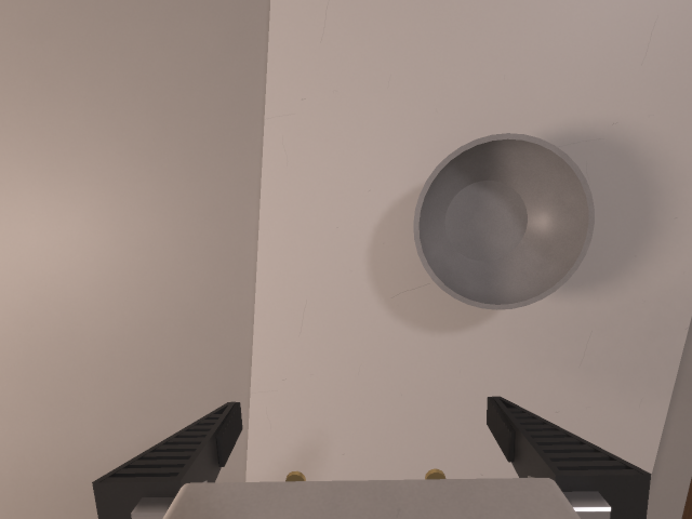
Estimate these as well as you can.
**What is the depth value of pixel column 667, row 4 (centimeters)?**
20.9 centimeters

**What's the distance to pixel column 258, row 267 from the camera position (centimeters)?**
24.9 centimeters

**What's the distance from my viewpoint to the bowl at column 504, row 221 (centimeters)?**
23.0 centimeters

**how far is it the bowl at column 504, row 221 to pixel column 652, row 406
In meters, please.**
0.159 meters

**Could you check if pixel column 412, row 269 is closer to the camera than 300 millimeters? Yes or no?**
yes

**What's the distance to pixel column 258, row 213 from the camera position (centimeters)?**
24.5 centimeters

